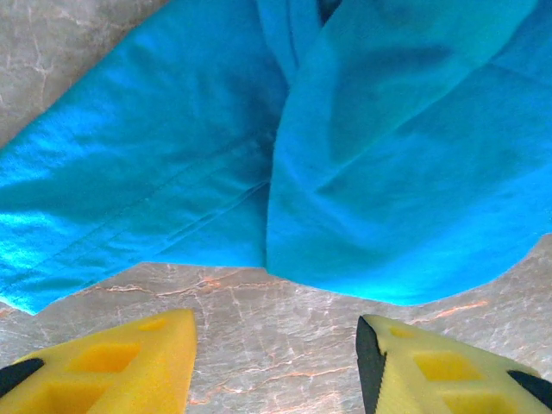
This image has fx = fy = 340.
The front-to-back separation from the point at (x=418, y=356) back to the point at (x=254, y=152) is 3 inches.
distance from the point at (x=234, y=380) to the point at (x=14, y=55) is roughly 8 inches
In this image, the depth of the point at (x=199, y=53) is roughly 5 inches.
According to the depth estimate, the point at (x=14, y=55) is 4 inches from the camera.
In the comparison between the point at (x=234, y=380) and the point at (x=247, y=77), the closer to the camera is the point at (x=247, y=77).
